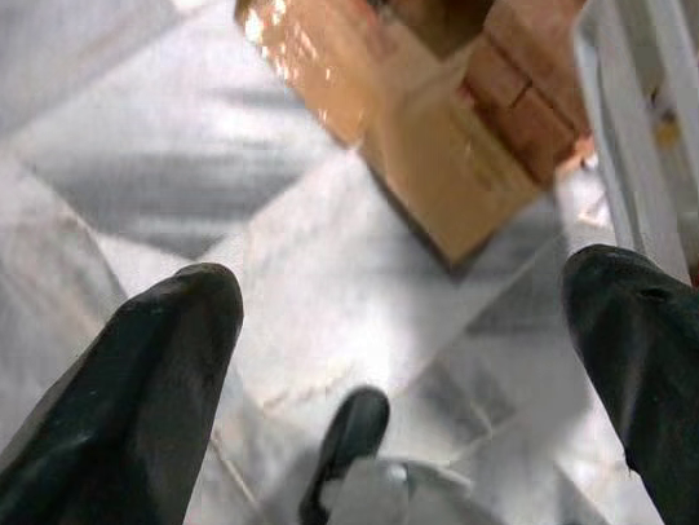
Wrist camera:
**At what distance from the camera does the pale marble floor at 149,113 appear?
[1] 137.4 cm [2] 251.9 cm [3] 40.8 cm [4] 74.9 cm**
4

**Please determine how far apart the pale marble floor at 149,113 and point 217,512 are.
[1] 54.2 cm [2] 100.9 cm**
1

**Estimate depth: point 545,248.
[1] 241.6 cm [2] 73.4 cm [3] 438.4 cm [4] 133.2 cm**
2

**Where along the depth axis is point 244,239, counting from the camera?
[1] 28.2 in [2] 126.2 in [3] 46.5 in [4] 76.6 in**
1

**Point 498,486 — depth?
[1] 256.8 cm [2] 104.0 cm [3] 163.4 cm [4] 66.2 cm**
4

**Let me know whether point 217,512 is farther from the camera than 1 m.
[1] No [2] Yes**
1

